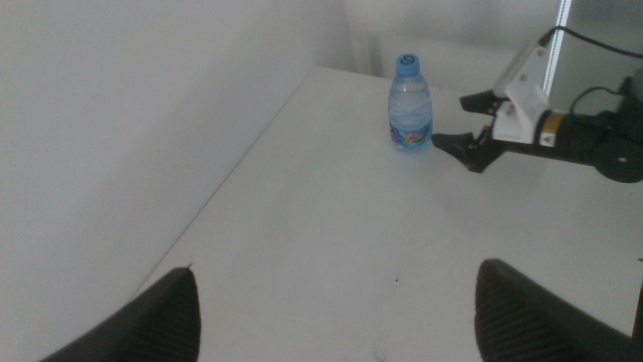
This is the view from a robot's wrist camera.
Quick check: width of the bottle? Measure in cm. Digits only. 5.7
